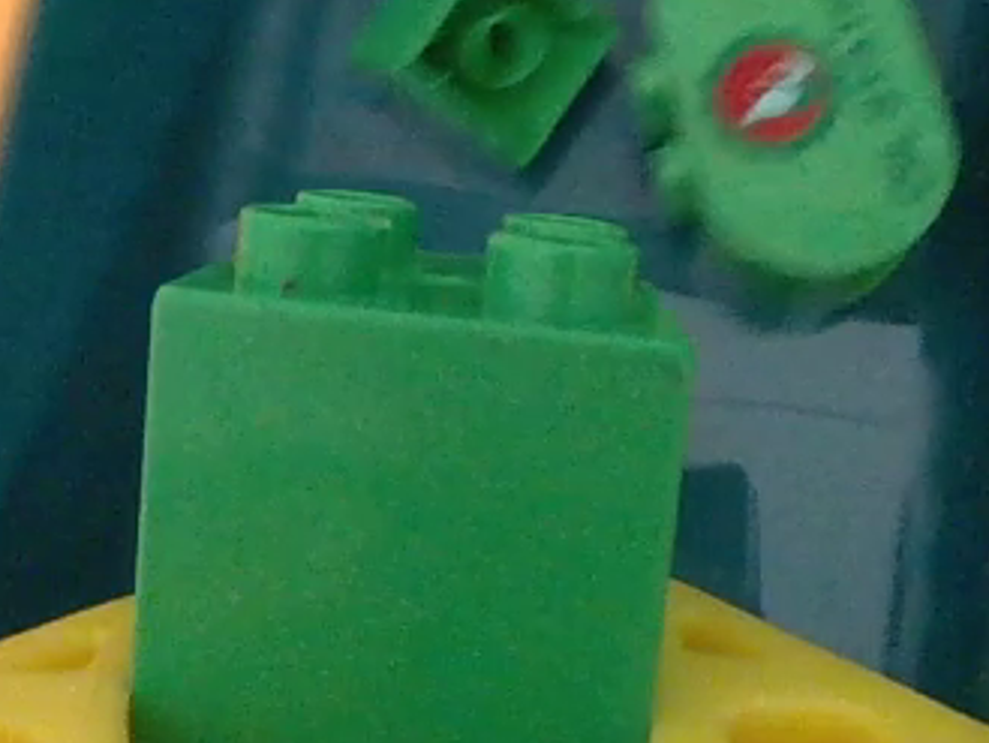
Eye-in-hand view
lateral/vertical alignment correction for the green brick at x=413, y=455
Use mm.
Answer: Right by 2 mm / up by 30 mm
